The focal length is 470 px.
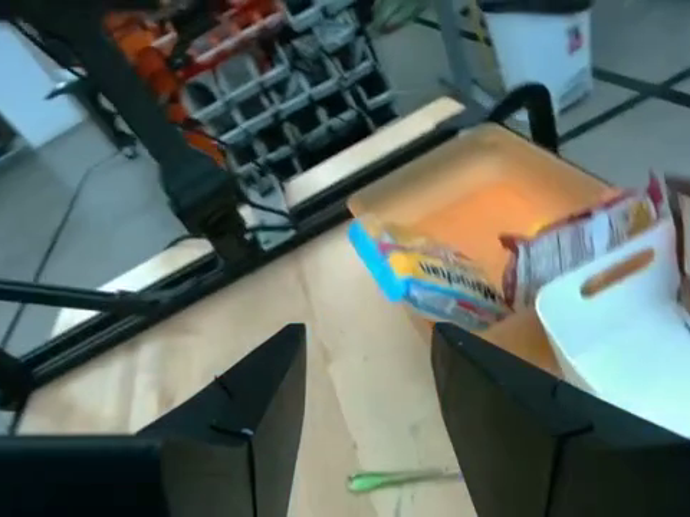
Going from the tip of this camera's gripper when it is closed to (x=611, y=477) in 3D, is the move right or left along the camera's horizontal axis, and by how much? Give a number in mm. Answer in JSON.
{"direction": "right", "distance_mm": 23}

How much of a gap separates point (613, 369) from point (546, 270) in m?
0.095

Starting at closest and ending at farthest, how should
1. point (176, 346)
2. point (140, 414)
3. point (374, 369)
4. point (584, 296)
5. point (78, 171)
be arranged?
1. point (584, 296)
2. point (374, 369)
3. point (140, 414)
4. point (176, 346)
5. point (78, 171)

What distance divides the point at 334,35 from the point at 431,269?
189.6 centimetres

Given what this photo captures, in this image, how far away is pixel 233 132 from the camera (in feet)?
6.771

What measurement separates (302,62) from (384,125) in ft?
1.599

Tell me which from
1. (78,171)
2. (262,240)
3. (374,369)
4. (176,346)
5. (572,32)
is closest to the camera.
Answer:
(374,369)

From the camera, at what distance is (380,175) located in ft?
2.146

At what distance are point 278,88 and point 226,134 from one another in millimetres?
309

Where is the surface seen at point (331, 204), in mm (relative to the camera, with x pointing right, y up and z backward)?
(-20, 74, -642)

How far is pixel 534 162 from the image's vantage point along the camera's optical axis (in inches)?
18.79

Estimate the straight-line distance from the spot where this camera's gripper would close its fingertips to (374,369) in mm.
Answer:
329

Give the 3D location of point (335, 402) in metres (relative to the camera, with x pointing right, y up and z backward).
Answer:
(-0.009, -0.131, -0.418)

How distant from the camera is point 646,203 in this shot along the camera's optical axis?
0.300m

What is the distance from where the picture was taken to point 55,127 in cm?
496.7

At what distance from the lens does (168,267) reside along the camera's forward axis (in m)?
0.706

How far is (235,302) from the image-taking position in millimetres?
591

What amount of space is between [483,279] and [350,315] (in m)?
0.155

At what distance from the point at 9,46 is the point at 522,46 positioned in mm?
4997

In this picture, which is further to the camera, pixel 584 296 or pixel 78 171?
pixel 78 171

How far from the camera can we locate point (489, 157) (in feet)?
1.785

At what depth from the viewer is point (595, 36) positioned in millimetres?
2469

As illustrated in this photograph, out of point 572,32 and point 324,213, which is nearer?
point 324,213

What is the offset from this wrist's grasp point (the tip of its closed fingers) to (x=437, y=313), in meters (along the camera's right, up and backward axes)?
(0.064, -0.023, -0.244)

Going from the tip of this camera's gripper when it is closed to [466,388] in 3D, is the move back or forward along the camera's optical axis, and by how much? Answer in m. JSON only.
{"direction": "back", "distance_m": 0.024}

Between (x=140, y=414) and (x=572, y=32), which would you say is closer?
(x=140, y=414)

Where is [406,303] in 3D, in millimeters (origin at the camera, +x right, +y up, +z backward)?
(44, -33, -341)
